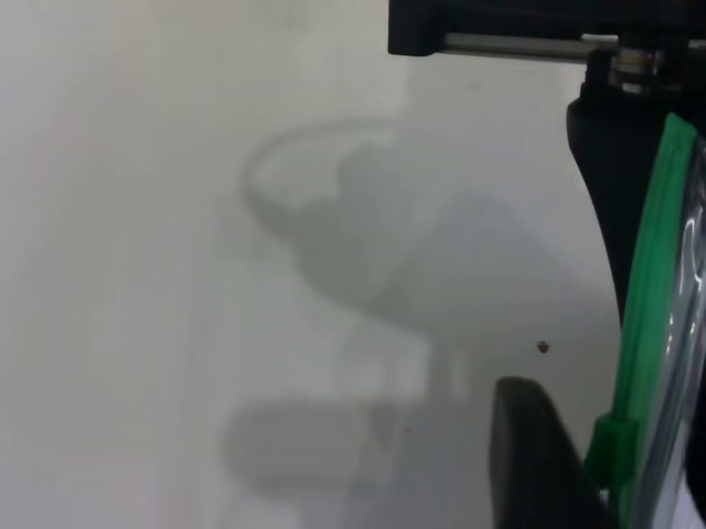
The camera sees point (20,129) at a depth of 27.7 cm.
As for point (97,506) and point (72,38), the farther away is point (72,38).
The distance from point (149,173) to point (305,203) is 6.4 cm.
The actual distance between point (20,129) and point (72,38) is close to 4.6 cm.
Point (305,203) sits 27.2 cm from the camera.
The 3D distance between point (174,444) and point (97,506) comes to 3.3 cm.
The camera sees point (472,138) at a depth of 28.1 cm.
